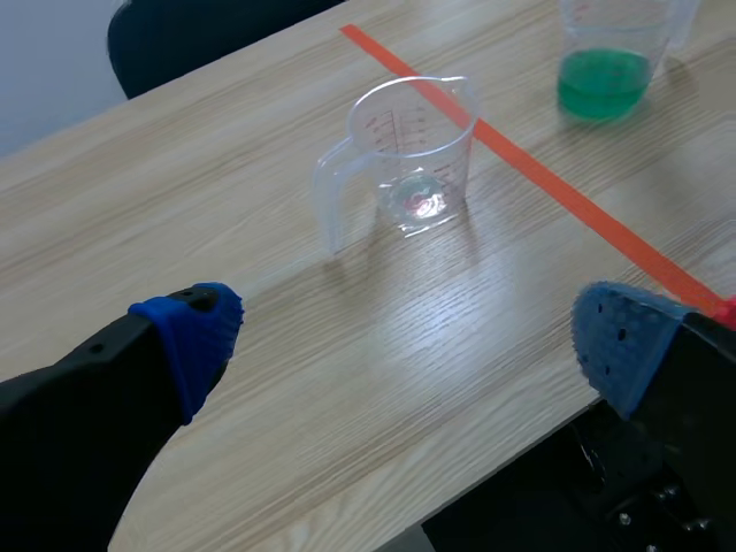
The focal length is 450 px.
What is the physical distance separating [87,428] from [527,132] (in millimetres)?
421

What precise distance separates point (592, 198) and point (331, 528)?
1.000 feet

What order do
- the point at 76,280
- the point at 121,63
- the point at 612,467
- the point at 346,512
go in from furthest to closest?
the point at 121,63
the point at 612,467
the point at 76,280
the point at 346,512

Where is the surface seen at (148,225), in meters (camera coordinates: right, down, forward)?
(-0.212, -0.057, 0.428)

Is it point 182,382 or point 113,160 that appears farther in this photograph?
point 113,160

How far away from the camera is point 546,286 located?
0.320 metres

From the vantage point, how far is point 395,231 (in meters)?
0.373

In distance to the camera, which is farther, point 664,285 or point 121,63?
point 121,63

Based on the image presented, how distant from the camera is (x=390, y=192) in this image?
1.113 ft

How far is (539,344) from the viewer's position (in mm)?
297

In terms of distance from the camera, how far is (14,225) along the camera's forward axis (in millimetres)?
465

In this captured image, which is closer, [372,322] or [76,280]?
[372,322]

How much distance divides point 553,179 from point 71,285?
1.411ft

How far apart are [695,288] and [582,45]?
21.4 centimetres

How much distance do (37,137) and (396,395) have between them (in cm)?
79.0

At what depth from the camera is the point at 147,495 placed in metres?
0.286

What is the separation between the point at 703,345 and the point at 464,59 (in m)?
0.494

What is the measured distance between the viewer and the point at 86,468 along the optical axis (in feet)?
0.233

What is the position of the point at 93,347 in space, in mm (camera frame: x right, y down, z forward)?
(-49, 11, 78)

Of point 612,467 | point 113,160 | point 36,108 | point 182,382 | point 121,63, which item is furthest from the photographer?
point 36,108

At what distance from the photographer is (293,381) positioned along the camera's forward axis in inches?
12.33

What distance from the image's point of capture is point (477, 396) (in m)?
0.286

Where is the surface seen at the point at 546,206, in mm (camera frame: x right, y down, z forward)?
(140, -63, 360)
